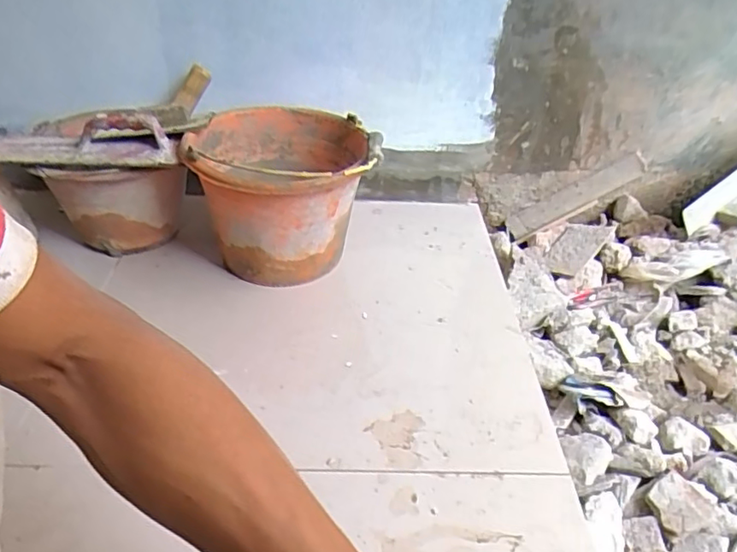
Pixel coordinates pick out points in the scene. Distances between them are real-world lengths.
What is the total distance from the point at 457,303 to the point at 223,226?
36.6 cm

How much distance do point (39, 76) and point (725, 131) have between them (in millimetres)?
1235

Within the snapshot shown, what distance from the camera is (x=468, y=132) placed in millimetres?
1080

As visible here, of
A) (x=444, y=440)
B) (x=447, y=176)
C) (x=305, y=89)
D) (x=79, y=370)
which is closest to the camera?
(x=79, y=370)

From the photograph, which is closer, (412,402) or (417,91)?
(412,402)

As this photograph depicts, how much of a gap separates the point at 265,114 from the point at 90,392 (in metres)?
0.716

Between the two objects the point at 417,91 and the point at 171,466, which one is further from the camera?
the point at 417,91

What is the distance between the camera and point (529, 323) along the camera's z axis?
936 millimetres

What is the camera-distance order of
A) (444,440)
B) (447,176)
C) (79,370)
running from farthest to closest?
(447,176), (444,440), (79,370)

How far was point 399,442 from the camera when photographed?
0.657m

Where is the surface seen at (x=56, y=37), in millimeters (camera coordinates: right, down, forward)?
(-521, -400, 969)

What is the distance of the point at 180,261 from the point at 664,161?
0.897 m

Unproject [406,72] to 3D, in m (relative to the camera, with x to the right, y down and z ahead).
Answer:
(0.063, -0.335, 0.952)

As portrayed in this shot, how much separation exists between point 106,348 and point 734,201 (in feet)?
3.527

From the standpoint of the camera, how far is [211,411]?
1.051 feet

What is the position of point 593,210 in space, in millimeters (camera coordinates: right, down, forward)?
(447, -130, 1149)

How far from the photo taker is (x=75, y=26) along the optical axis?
953 millimetres

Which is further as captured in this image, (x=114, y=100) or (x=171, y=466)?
(x=114, y=100)

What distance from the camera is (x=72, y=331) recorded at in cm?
29.1

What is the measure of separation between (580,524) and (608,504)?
0.373ft

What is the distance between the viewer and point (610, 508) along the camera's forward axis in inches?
26.43

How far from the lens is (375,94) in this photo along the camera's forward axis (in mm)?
991

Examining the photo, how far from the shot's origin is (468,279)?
0.949 meters
